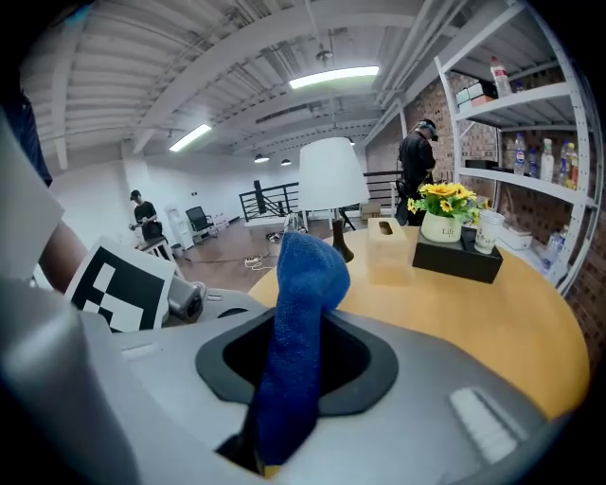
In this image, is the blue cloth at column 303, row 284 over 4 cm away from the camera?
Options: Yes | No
Yes
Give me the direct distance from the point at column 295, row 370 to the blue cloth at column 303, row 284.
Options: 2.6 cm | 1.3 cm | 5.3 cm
5.3 cm
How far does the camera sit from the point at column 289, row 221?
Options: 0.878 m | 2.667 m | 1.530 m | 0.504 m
2.667 m
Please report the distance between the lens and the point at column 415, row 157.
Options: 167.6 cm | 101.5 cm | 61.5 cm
101.5 cm
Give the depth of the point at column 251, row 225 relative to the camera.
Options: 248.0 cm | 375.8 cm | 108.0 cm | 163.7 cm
375.8 cm
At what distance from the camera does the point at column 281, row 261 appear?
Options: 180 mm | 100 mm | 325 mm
100 mm
